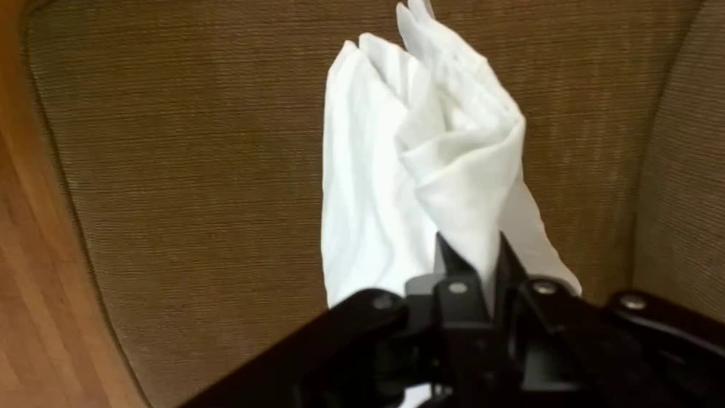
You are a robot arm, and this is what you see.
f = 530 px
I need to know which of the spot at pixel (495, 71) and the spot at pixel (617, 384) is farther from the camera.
spot at pixel (495, 71)
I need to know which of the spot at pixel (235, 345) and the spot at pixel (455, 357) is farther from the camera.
spot at pixel (235, 345)
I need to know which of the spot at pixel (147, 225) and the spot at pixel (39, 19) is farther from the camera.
spot at pixel (147, 225)
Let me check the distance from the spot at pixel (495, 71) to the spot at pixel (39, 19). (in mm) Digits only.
404
